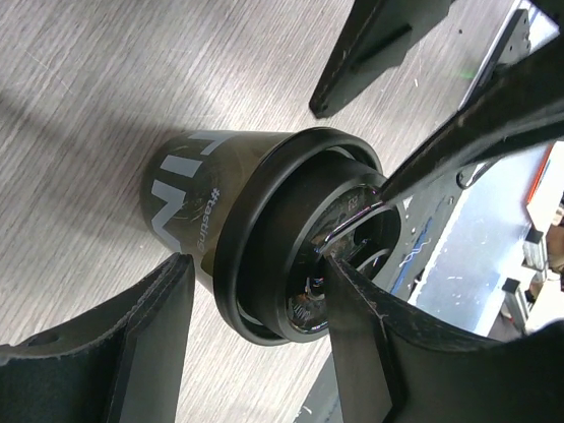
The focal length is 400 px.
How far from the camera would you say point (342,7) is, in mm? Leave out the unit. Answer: 270
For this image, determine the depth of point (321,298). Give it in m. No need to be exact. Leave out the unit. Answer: 0.15
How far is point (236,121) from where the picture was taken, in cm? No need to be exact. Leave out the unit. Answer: 23
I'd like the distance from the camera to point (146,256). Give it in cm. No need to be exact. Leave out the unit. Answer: 22
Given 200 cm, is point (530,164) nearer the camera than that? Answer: Yes
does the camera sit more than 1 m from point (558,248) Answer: Yes
